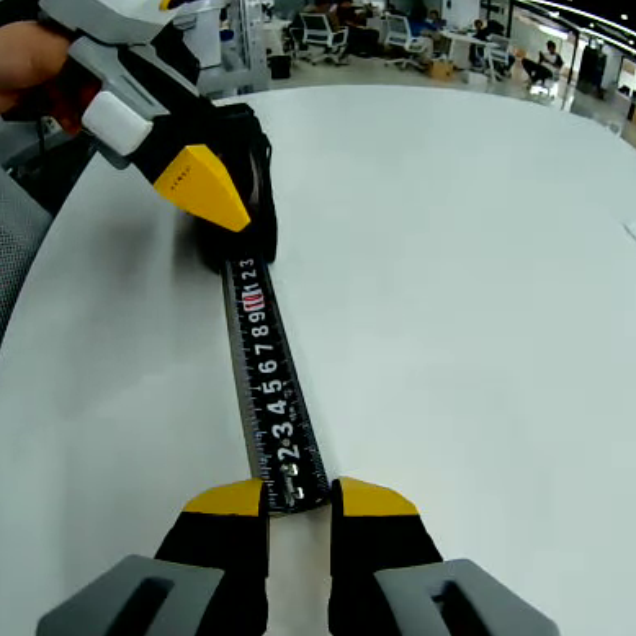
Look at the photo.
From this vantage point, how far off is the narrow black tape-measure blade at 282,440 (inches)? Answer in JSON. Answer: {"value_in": 4.8}
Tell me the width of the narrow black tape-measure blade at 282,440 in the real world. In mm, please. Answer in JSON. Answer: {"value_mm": 25}
